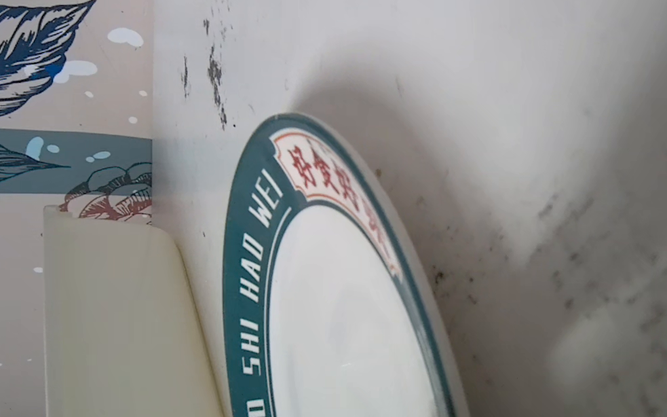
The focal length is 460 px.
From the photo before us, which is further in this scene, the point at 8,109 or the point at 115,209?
the point at 115,209

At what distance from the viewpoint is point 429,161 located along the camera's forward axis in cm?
10.6

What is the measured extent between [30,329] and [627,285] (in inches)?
33.83

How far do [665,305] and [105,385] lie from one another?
0.338 meters

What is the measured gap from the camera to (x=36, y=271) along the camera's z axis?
0.699 meters

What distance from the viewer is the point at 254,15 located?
22.2cm

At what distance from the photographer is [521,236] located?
8.1 cm

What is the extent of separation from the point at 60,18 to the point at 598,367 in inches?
21.16

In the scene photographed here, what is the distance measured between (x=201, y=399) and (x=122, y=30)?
1.108 feet

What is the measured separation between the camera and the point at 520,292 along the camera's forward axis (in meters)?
0.081

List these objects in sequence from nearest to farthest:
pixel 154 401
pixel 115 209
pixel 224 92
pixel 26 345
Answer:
pixel 224 92 → pixel 154 401 → pixel 115 209 → pixel 26 345

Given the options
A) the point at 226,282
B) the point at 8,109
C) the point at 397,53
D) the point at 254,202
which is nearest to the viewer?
the point at 397,53

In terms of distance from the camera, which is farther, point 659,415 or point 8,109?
point 8,109

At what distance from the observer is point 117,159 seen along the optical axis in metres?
0.606

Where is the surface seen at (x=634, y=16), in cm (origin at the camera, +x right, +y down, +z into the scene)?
(4.3, -2.6, 5.9)

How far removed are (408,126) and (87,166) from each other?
0.566 meters

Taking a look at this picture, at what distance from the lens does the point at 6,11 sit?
0.483 meters

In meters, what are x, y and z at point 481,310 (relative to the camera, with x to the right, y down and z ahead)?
(0.032, 0.020, 0.092)

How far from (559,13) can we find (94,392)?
1.089 feet

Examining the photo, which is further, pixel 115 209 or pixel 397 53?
pixel 115 209

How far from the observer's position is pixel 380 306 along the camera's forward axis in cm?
11.8

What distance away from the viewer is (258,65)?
0.723 feet

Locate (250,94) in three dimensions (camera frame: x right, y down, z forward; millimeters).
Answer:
(-35, -49, 237)
